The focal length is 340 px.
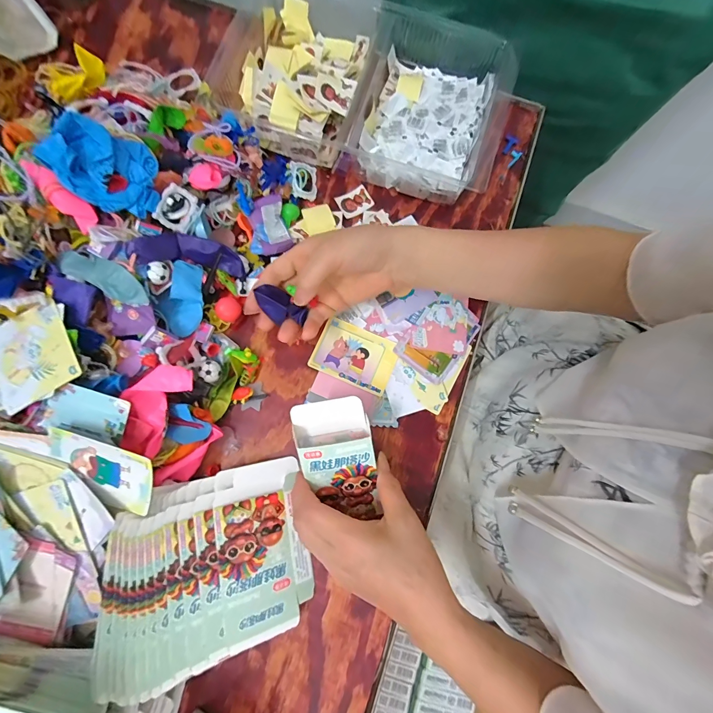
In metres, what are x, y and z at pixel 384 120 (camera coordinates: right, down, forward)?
(0.035, -0.295, 0.424)

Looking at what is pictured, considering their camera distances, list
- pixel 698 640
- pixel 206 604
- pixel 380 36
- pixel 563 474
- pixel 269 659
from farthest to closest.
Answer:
1. pixel 380 36
2. pixel 269 659
3. pixel 206 604
4. pixel 563 474
5. pixel 698 640

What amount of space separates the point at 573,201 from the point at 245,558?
1.159 m

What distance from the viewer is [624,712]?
0.189 meters

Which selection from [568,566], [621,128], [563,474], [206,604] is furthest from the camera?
[621,128]

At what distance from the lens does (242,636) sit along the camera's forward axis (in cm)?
29.4

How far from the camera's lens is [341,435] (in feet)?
1.026

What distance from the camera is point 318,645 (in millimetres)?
326

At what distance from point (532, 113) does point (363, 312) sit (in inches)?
13.96

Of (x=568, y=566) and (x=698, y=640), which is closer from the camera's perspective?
(x=698, y=640)

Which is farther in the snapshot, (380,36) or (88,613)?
(380,36)

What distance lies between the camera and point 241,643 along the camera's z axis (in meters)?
0.293

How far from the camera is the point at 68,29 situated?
0.433 metres

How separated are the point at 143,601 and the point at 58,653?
0.260 ft

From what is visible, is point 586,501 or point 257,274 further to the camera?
point 257,274

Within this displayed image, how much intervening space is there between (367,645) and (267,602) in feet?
0.353

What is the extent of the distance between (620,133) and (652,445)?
65.6 cm

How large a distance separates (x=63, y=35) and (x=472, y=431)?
71.7 cm

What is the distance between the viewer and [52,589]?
0.931 ft

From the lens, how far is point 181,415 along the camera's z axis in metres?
0.318

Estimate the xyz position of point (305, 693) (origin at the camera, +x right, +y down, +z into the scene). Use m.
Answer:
(-0.048, 0.315, 0.317)

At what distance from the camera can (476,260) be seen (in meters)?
0.308

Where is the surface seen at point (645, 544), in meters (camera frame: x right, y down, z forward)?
(0.166, 0.108, 0.196)
